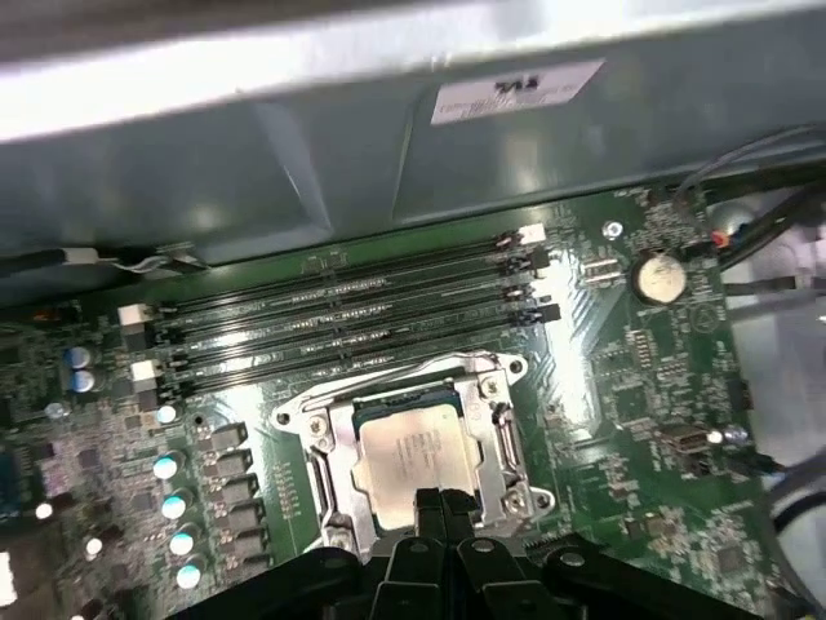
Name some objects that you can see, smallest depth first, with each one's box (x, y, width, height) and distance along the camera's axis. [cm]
- silver screw: [559, 552, 26, 15], 10.7 cm
- black cable: [0, 249, 66, 27], 14.5 cm
- cylindrical capacitor: [70, 369, 33, 25], 18.5 cm
- cylindrical capacitor: [65, 346, 31, 23], 18.5 cm
- cylindrical capacitor: [161, 488, 33, 33], 18.7 cm
- cylindrical capacitor: [176, 555, 30, 34], 18.8 cm
- cylindrical capacitor: [154, 451, 32, 29], 18.8 cm
- cylindrical capacitor: [169, 523, 31, 34], 18.8 cm
- cylindrical capacitor: [155, 404, 23, 20], 18.9 cm
- silver cpu processor: [271, 351, 284, 210], 19.4 cm
- green motherboard: [0, 185, 776, 435], 19.5 cm
- metal cpu socket bracket: [271, 351, 284, 210], 19.5 cm
- silver screw: [308, 416, 20, 22], 19.5 cm
- silver screw: [480, 377, 19, 21], 20.1 cm
- silver screw: [505, 490, 22, 24], 20.1 cm
- silver screw: [601, 221, 22, 21], 21.1 cm
- silver screw: [723, 425, 27, 21], 21.4 cm
- black cable: [773, 491, 53, 42], 22.3 cm
- black cable: [719, 181, 107, 90], 22.5 cm

